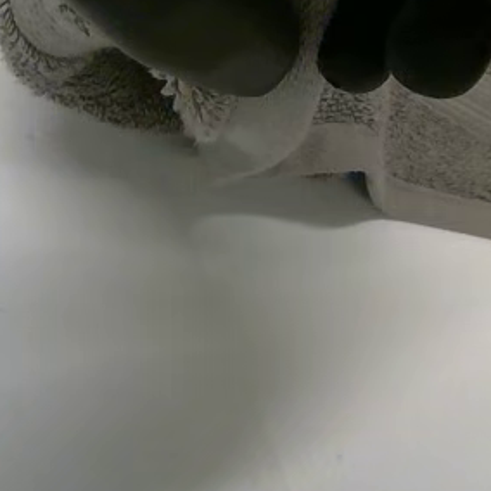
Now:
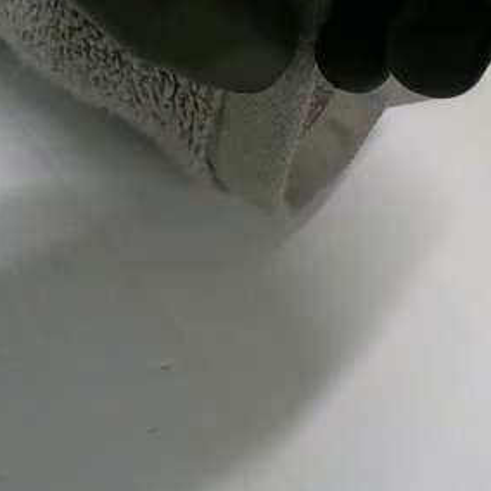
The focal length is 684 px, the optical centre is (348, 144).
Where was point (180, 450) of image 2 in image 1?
out of view
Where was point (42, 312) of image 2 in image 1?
out of view
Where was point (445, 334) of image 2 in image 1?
out of view
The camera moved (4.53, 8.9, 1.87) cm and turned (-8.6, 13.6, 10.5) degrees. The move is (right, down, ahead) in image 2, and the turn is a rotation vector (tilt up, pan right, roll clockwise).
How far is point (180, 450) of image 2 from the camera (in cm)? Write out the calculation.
Match in image 1: out of view, so can't triangulate
Depth by eye ≈ 15.7 cm
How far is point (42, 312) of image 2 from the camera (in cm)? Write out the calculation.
Match in image 1: out of view, so can't triangulate
Depth by eye ≈ 15.6 cm
